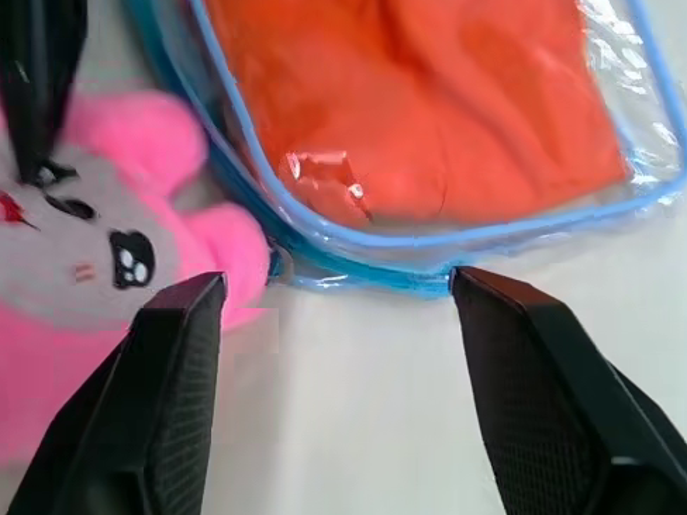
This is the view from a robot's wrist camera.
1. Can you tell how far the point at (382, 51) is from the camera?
19.4 cm
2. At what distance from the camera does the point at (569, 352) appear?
6.9 cm
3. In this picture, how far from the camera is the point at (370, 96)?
18.4 cm
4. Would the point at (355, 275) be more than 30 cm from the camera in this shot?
Nope
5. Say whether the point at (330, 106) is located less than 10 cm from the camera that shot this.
Nope
